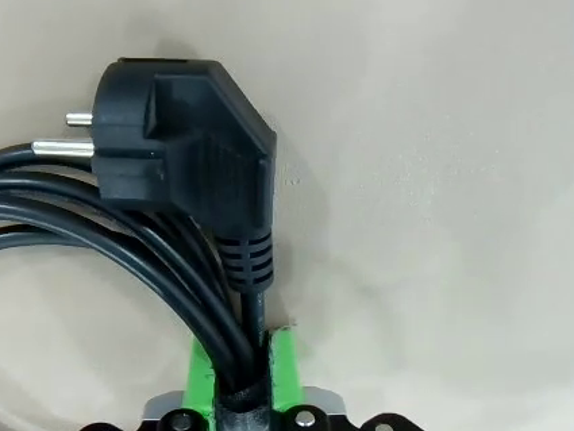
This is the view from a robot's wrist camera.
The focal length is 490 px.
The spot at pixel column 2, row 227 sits 12.6 cm from the camera.
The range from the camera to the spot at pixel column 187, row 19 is 11.6 cm.
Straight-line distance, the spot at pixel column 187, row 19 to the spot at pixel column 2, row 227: 7.9 cm.
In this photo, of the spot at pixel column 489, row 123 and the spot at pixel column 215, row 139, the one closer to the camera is the spot at pixel column 215, row 139.
